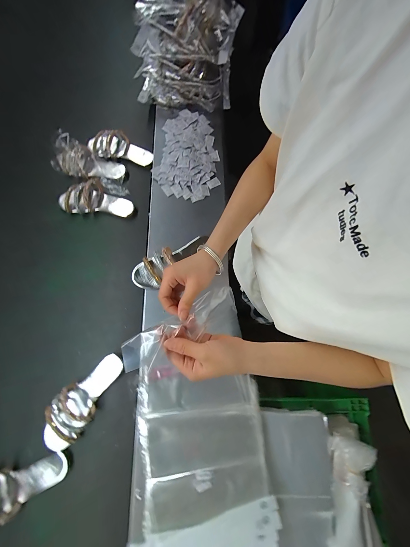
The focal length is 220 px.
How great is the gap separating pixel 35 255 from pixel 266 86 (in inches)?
28.50

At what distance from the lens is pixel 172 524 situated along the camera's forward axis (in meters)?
0.457

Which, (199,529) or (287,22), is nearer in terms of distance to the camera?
(199,529)

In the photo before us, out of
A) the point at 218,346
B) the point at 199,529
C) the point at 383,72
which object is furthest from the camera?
the point at 199,529

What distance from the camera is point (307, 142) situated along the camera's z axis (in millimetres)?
224

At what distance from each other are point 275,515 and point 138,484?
301 millimetres

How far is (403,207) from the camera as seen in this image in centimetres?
16.9

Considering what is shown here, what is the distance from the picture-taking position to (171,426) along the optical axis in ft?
1.661

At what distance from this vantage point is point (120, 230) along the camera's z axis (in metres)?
0.725

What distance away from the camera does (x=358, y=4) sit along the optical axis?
6.33 inches

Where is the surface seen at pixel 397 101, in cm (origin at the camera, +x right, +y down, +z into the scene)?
(14.2, -12.7, 16.0)

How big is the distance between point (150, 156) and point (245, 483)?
94.3 centimetres

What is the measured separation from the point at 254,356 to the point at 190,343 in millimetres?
89

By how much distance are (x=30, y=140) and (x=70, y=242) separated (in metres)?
0.750

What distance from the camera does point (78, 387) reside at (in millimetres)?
558

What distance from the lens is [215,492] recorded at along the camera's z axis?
46.5 centimetres

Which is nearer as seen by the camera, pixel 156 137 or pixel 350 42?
pixel 350 42

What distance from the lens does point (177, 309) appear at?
328 millimetres

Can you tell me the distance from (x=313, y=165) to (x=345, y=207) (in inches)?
2.10

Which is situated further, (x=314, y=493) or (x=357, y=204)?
(x=314, y=493)

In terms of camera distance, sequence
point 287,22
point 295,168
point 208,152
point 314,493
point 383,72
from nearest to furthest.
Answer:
point 383,72, point 295,168, point 314,493, point 208,152, point 287,22

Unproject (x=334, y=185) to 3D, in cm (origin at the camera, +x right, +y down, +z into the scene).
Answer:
(13.1, -8.9, 21.8)

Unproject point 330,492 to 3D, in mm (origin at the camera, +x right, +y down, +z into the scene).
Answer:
(294, 514, 508)
